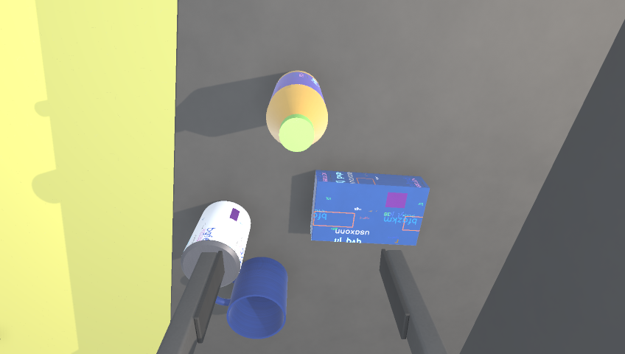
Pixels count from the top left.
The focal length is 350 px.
Quick one: the bottle at (297, 108) or the can at (219, 234), which is farther out from the camera?
Of the can at (219, 234) and the bottle at (297, 108), the one farther from the camera is the can.
Which lies at a shorter distance from the camera: the mug at (258, 309) or the box at (368, 207)?
Between the box at (368, 207) and the mug at (258, 309), the nearer to the camera turns out to be the box.
What distance is pixel (445, 128) from the camera at (m)?
Measured from the camera, pixel (445, 128) is 0.484 meters away.
